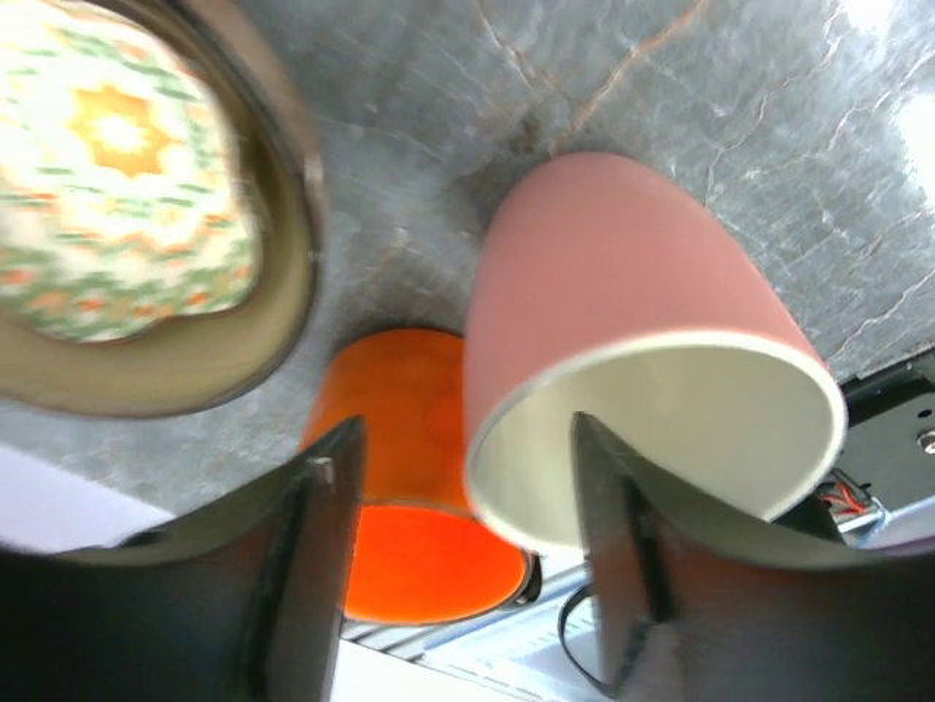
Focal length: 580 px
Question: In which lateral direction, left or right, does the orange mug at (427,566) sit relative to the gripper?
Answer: left

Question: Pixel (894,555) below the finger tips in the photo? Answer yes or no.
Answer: yes

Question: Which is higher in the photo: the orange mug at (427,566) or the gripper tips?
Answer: the gripper tips

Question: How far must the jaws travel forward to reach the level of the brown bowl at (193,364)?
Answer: 0.9 inches

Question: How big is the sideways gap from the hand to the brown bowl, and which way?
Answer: 3.1 inches left

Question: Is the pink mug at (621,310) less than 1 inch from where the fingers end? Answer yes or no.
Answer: no

